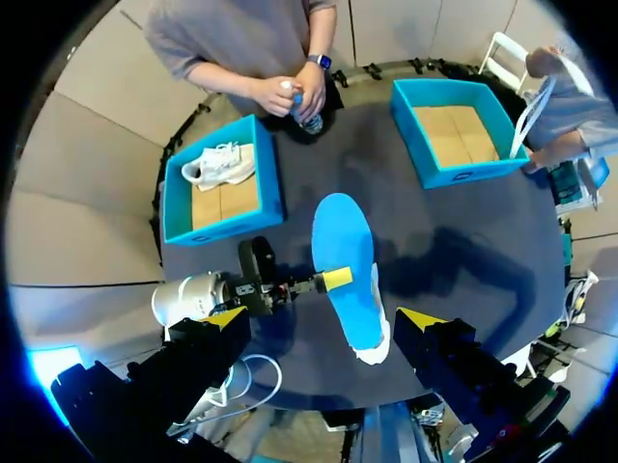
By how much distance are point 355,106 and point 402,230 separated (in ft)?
1.428

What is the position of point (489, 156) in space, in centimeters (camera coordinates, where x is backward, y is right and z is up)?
(-47.5, 56.3, 27.3)

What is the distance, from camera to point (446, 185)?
0.502m

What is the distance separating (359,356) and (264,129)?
27.35 inches

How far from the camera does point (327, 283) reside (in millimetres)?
259

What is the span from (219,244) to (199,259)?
114 mm

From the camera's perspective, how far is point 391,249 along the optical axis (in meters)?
0.518

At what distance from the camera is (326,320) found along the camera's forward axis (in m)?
0.531

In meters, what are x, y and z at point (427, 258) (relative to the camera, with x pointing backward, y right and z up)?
(-0.498, 0.283, -0.059)

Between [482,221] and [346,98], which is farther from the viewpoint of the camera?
[346,98]

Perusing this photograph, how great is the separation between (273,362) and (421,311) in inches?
18.39

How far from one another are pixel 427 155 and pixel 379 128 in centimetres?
21.4

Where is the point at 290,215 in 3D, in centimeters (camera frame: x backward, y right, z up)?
(-57.6, -9.3, 6.2)

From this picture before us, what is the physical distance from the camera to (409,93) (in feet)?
1.500

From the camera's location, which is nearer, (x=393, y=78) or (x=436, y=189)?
(x=436, y=189)

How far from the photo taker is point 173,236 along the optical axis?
20.84 inches

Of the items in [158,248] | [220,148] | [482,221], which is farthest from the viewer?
[158,248]

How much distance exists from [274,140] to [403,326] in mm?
663

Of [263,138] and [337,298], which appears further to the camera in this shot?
[263,138]

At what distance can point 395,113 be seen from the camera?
513mm

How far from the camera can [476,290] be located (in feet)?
1.503

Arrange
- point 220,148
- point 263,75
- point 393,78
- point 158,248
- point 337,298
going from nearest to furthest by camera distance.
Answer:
point 337,298 → point 263,75 → point 220,148 → point 393,78 → point 158,248

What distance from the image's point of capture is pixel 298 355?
1.755ft
